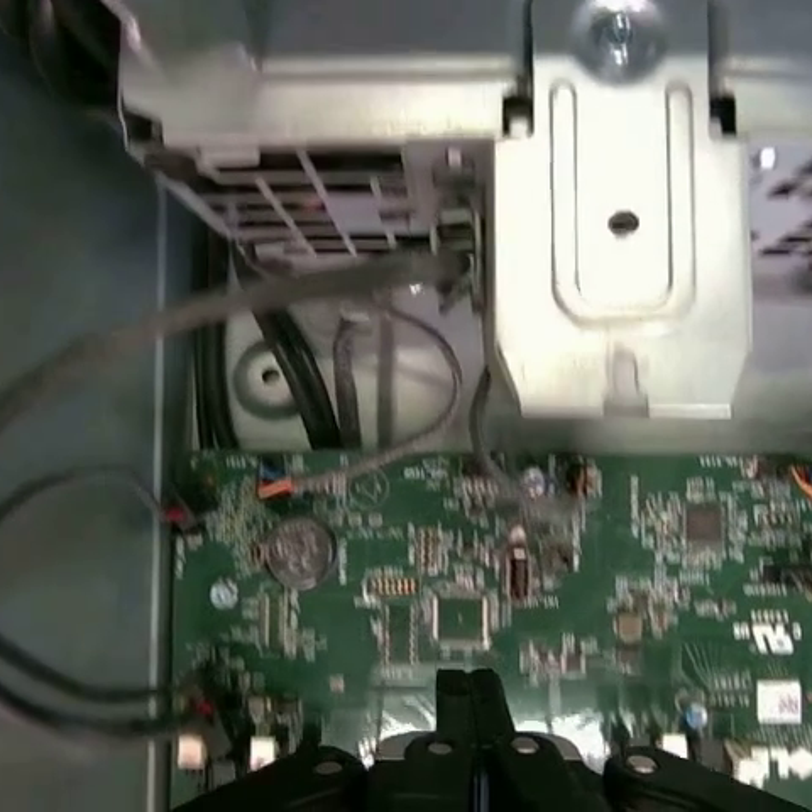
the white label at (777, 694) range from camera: 7.9 in
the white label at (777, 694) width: 0.5 in
